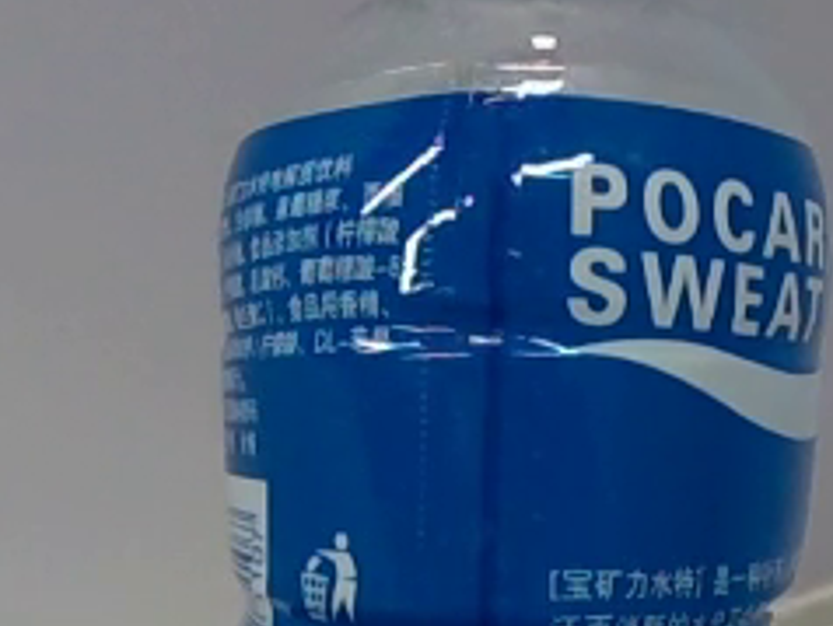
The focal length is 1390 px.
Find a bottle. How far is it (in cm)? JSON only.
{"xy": [526, 264], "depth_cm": 10.8}
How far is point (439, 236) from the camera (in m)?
0.108
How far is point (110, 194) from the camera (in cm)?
48.8
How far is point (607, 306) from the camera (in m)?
0.109
